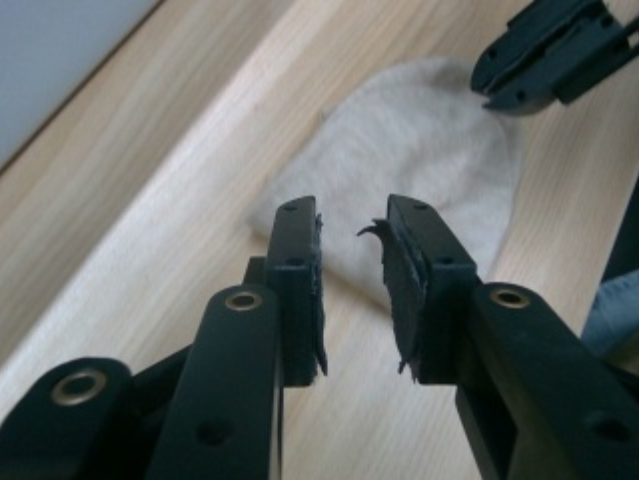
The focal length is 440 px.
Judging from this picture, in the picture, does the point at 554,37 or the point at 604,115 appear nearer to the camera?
the point at 554,37

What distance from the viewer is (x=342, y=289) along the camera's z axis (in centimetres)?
16.3

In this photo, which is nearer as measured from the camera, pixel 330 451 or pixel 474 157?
pixel 330 451

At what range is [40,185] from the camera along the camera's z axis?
0.16 meters

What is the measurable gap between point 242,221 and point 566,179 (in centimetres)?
14.1

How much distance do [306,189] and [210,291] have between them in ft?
0.17

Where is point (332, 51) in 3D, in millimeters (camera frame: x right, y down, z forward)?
(6, -84, 192)

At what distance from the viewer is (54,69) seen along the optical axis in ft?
0.49

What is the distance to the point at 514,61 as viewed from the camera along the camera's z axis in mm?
129

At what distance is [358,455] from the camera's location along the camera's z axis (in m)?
0.15

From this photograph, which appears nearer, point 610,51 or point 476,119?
point 610,51

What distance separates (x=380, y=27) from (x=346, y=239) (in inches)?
4.35

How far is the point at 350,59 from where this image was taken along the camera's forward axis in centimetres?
19.2

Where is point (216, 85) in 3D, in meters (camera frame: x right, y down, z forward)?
(-0.043, -0.064, 0.180)

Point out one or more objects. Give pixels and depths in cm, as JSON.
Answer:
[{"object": "cloth", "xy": [418, 151], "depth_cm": 16.5}]

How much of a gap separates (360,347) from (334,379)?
0.01 m

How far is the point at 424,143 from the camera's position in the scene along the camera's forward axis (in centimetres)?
16.6

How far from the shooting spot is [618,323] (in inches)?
10.24
